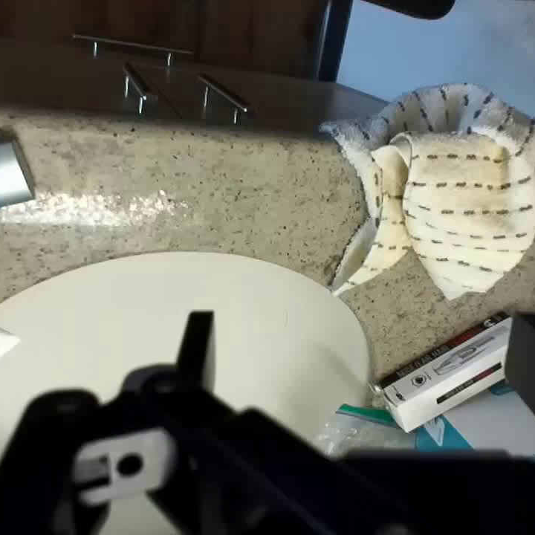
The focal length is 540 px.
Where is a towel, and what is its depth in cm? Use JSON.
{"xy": [446, 153], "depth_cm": 41.9}
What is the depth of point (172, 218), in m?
0.42
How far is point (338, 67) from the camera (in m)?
1.27
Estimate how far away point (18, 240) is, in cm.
39.6
